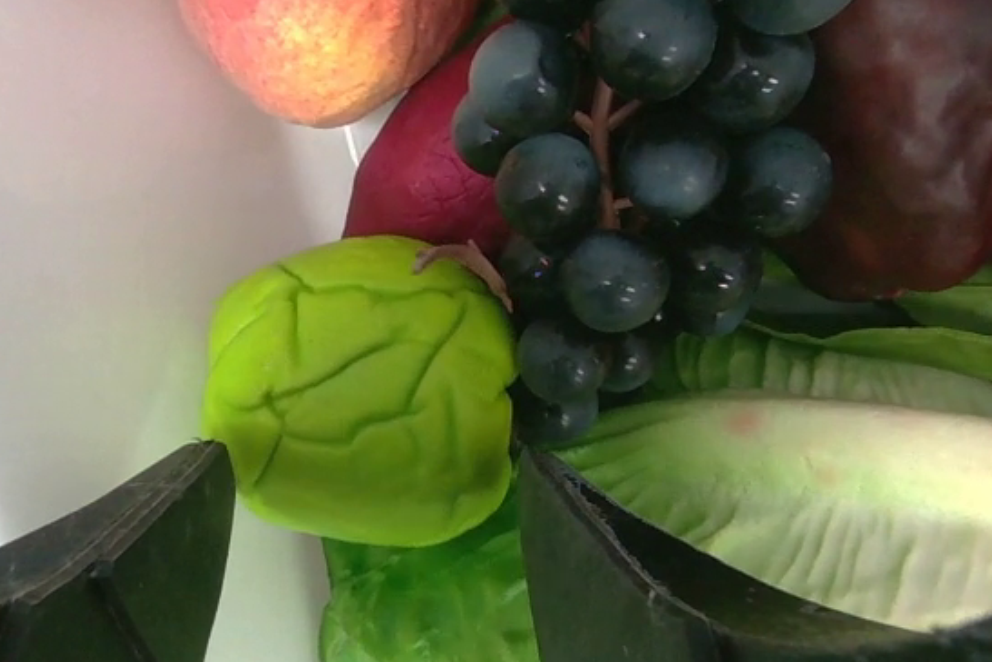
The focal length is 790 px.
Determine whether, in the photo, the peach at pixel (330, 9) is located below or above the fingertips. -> above
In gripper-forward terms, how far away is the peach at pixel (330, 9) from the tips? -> 7.2 cm
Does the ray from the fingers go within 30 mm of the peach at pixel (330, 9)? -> no
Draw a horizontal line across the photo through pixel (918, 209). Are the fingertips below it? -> yes
